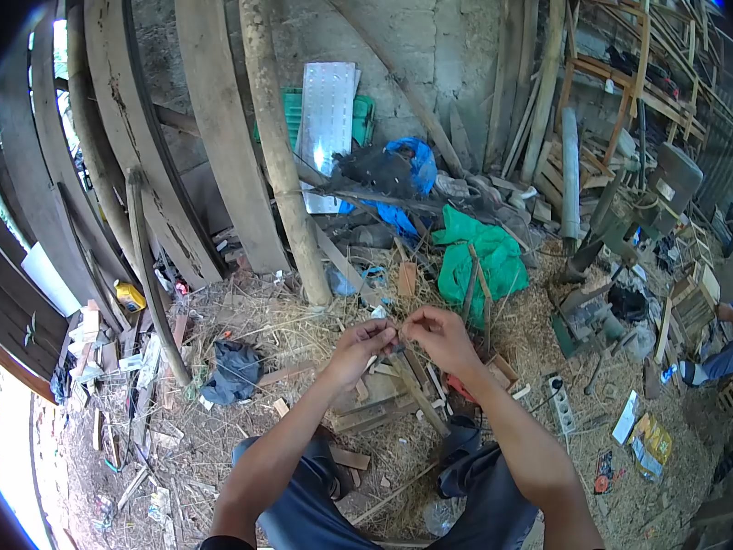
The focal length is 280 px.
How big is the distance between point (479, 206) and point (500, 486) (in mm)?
1158

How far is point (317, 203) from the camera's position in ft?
3.891

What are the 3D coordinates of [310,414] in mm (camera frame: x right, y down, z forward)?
(-75, 182, 336)

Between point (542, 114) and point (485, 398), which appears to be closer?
point (485, 398)

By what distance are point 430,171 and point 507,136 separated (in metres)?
0.589

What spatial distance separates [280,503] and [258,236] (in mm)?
940

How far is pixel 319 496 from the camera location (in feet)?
1.161

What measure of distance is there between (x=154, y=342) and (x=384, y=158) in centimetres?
119.6

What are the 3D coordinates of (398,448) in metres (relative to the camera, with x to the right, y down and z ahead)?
(0.088, 0.503, 0.705)

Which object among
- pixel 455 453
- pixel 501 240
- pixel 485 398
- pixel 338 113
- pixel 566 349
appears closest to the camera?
pixel 485 398

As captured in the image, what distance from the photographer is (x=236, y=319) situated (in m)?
1.018

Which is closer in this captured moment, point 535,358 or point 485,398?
point 485,398

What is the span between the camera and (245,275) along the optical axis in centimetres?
115.6

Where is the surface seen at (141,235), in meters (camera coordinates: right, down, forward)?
(-0.770, -0.139, 0.731)

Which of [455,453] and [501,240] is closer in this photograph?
[455,453]

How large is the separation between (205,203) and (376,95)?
0.935 metres

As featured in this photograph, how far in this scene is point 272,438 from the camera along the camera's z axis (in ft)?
1.001

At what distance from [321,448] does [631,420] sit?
3.709ft

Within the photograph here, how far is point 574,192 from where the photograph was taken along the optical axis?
0.962 meters

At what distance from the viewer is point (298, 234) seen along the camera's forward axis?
847 mm

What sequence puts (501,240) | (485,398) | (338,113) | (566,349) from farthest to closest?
(338,113)
(501,240)
(566,349)
(485,398)

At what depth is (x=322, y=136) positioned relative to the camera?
1072 millimetres

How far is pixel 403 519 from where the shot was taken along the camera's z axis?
1.864 feet
